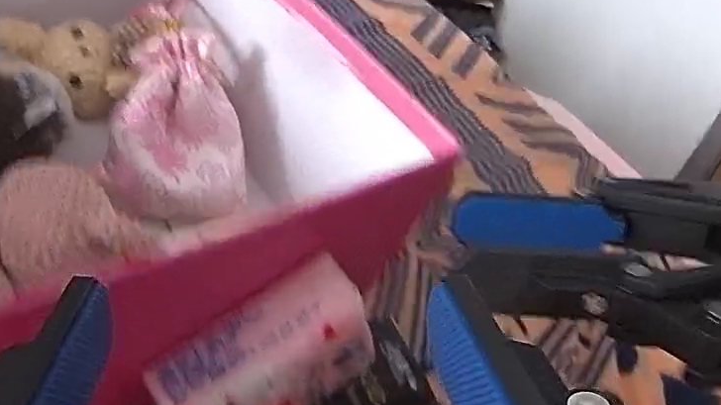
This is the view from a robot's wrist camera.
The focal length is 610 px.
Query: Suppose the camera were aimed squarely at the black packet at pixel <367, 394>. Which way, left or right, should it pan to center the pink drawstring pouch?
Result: Left.
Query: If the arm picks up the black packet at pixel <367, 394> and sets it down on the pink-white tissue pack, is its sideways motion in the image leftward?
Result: Yes.
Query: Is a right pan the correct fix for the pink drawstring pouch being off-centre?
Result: No.
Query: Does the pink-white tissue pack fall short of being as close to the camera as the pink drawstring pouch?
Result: No.
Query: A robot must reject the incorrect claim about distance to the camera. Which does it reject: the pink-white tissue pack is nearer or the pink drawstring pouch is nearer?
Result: The pink drawstring pouch is nearer.
